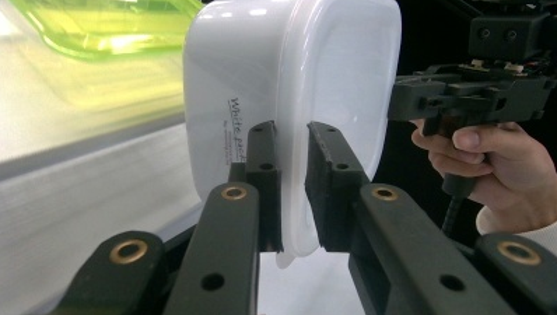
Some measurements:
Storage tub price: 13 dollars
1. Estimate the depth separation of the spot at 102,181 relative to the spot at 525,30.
16 cm
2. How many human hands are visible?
One human hand is visible.
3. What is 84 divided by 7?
It is 12.
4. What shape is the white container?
It is boxy with rounded corners.
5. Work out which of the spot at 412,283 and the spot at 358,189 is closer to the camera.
the spot at 412,283
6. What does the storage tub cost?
13 dollars
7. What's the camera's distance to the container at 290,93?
11 cm
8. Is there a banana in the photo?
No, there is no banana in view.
